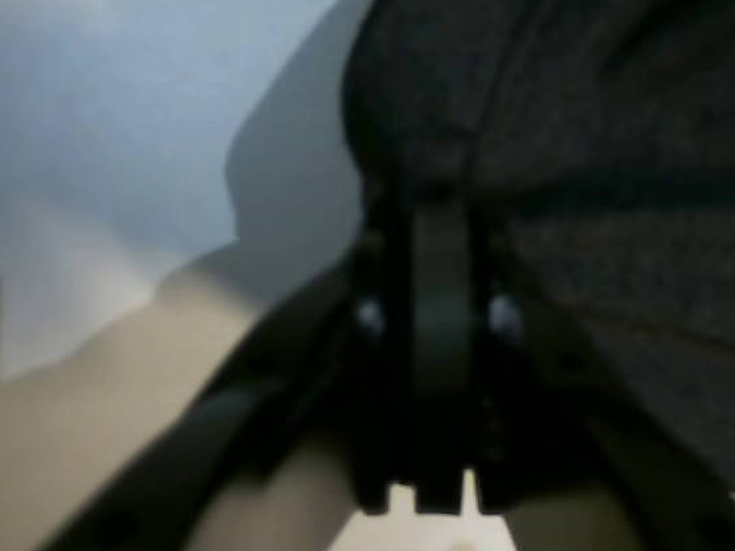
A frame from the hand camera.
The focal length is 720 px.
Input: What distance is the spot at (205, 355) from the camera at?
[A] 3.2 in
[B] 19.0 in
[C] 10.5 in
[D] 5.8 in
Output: [D]
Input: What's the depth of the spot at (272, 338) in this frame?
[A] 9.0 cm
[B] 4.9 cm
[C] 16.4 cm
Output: [A]
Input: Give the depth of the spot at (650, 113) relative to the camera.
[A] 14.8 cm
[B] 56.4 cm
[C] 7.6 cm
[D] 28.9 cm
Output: [A]
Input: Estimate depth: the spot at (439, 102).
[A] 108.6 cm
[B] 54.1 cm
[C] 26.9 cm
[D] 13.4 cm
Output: [D]
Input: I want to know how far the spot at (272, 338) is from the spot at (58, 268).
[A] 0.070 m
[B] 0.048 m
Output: [A]
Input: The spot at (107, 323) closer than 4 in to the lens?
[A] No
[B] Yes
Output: [A]
